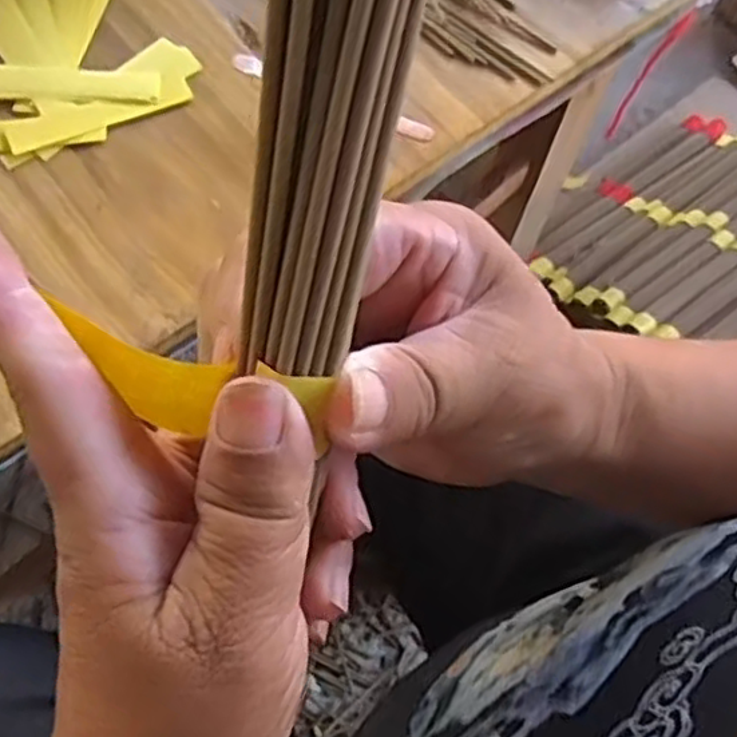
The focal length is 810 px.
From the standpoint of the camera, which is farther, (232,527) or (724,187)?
(724,187)

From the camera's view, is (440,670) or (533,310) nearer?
(533,310)

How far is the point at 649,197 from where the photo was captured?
0.937 metres

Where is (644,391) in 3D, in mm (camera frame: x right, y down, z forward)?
(79, 7, 248)

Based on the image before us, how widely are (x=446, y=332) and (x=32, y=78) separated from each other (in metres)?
0.398

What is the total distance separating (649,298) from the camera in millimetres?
819

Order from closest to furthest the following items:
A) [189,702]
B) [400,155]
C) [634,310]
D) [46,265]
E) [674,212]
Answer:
[189,702]
[46,265]
[400,155]
[634,310]
[674,212]

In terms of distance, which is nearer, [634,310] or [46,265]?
[46,265]

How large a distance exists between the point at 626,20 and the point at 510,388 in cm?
42.2

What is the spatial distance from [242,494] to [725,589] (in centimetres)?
14.5

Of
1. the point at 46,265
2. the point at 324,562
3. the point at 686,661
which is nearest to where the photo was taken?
the point at 324,562

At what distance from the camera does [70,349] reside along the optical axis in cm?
15.9

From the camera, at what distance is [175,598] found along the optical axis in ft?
0.497

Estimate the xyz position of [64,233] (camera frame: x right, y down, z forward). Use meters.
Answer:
(-0.171, -0.076, 0.443)

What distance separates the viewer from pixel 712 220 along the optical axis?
2.859ft

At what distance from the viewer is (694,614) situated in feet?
0.736

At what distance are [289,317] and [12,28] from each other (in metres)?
0.446

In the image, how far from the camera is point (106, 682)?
0.147 metres

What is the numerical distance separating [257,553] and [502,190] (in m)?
0.599

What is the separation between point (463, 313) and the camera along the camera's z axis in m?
0.197

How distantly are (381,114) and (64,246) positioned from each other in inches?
13.70

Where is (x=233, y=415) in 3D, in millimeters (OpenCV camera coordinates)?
(-26, 9, 154)

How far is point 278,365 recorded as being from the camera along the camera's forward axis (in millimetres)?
157
